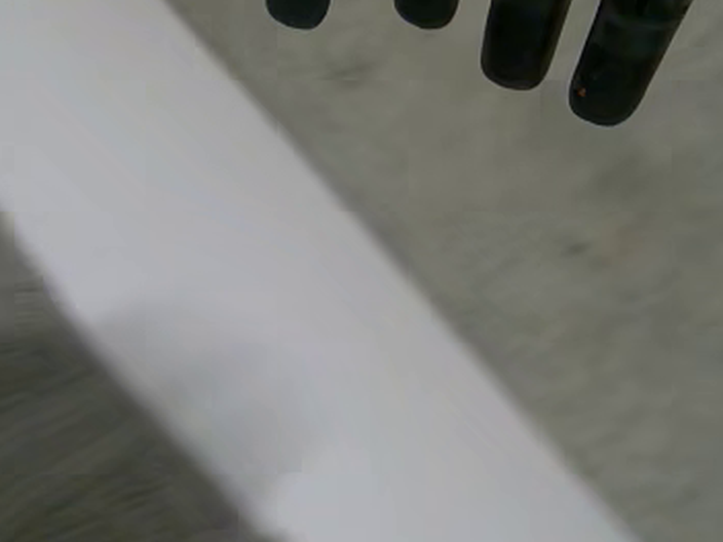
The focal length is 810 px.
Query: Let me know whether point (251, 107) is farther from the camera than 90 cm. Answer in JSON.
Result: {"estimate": false}
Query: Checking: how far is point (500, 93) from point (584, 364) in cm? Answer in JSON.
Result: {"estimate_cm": 20.1}
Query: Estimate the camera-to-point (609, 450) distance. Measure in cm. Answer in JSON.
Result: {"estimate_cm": 60.4}
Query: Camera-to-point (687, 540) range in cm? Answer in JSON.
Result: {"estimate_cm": 60.1}
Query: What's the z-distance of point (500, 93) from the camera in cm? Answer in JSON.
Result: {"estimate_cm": 57.6}
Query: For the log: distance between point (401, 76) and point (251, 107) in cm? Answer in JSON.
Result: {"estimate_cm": 11.4}
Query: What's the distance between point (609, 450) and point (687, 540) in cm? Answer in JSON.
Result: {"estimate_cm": 8.4}
